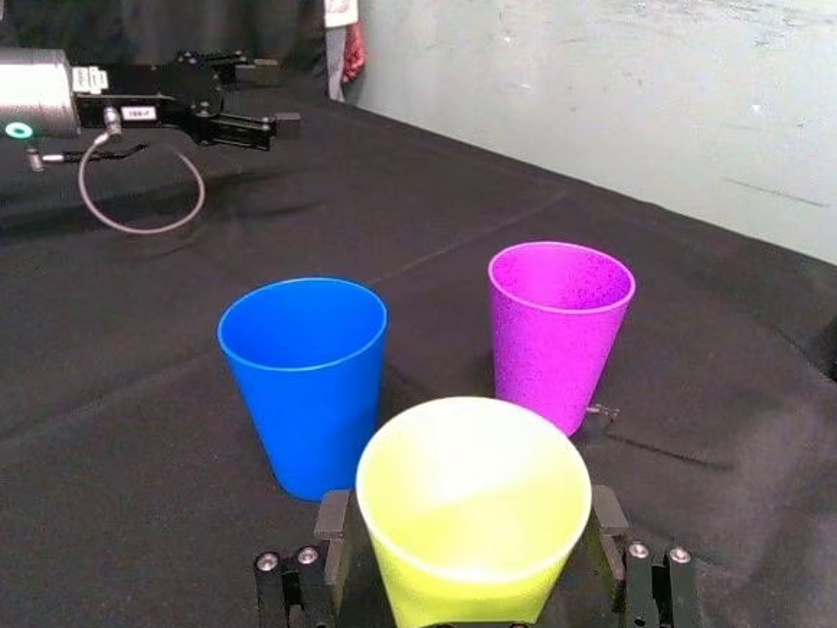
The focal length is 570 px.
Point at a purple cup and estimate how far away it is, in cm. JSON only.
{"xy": [562, 295], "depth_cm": 29.1}
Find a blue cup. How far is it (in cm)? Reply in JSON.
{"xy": [303, 339], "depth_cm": 25.5}
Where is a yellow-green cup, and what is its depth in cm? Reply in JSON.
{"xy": [476, 493], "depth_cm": 18.9}
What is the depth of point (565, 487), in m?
0.168
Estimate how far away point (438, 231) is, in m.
0.474
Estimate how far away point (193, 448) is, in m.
0.272
